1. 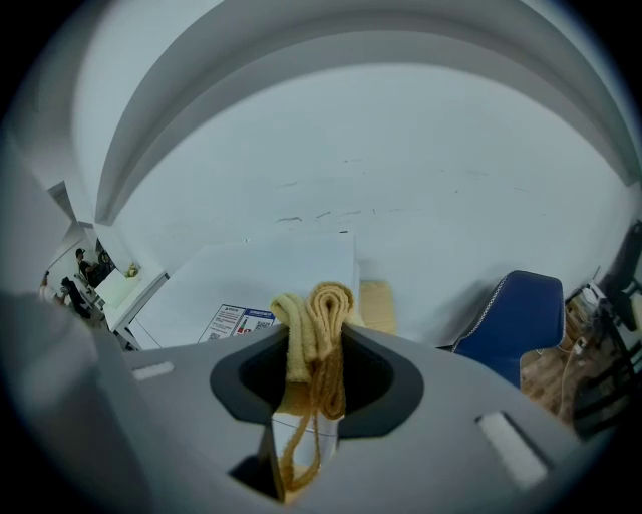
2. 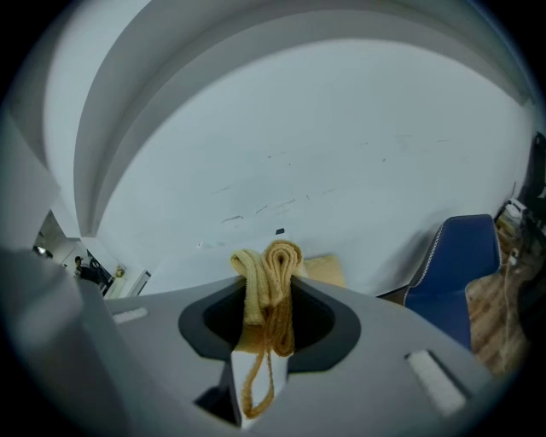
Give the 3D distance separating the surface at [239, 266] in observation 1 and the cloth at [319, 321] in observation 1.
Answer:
23.3 centimeters
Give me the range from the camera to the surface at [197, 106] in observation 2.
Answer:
23.0 centimeters
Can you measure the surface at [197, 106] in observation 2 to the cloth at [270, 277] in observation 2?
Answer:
38.7 centimeters
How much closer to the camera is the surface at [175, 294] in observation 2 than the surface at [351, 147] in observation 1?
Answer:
24.3 centimeters
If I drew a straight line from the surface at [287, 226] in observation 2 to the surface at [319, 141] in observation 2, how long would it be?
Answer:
25.4 centimeters
